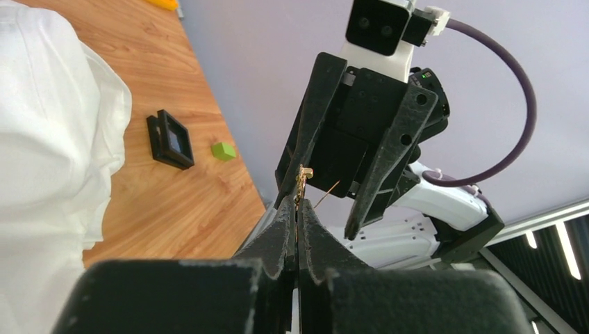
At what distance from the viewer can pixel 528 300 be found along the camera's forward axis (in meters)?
3.883

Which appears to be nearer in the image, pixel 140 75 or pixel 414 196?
pixel 414 196

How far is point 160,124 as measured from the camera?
425mm

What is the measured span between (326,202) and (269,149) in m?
0.212

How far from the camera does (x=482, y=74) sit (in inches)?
26.56

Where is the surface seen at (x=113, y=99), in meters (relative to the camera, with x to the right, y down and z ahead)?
(-0.171, -0.064, 0.272)

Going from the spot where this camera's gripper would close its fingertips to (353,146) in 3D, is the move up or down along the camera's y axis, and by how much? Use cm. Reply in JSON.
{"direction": "up", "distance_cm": 3.6}

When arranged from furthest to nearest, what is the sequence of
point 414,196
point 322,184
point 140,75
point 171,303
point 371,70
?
point 140,75
point 414,196
point 322,184
point 371,70
point 171,303

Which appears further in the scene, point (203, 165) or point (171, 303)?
point (203, 165)

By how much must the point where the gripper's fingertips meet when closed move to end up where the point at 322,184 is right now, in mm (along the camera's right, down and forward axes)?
(20, -5, 94)

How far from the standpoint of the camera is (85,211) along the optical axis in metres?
0.249

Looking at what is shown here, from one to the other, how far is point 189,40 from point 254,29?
0.555 ft

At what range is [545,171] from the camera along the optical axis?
71.9 cm

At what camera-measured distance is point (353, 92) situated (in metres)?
0.226

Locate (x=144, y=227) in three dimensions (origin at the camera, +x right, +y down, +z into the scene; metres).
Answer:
(-0.182, 0.067, 0.348)

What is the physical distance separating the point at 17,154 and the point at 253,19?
66.8 centimetres

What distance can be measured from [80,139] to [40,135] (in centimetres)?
2.0

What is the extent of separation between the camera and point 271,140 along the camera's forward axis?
79.5 cm

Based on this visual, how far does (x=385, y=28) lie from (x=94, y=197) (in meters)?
0.262

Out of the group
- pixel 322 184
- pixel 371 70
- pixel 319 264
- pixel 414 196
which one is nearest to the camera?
pixel 319 264

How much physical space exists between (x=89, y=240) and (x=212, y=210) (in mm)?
251

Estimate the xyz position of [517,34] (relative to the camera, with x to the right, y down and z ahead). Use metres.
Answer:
(0.467, -0.291, 0.637)

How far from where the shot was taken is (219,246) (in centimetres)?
48.7

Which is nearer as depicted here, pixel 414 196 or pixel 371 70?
pixel 371 70

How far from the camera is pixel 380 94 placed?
0.733ft

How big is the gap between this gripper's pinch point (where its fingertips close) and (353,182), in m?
0.103

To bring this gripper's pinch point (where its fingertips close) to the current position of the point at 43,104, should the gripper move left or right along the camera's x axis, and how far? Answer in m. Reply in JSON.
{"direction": "left", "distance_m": 0.149}
